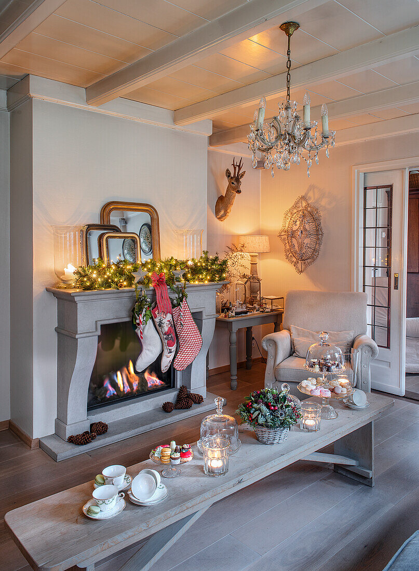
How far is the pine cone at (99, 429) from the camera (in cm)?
315.8
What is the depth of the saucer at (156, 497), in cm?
163.5
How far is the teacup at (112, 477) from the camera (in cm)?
171.9
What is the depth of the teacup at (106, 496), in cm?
159.2
